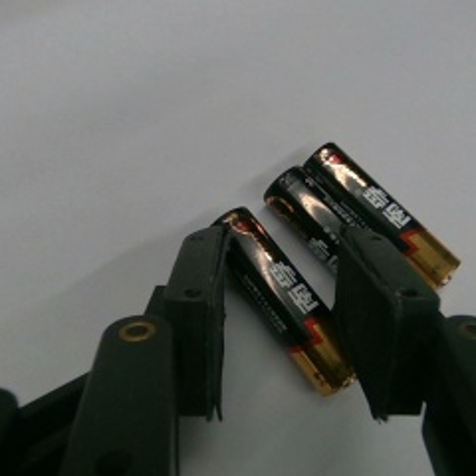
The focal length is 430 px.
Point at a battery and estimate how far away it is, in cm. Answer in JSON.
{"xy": [292, 308], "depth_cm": 10.9}
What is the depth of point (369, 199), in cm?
12.3
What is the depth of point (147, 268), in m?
0.114
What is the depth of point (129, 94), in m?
0.137
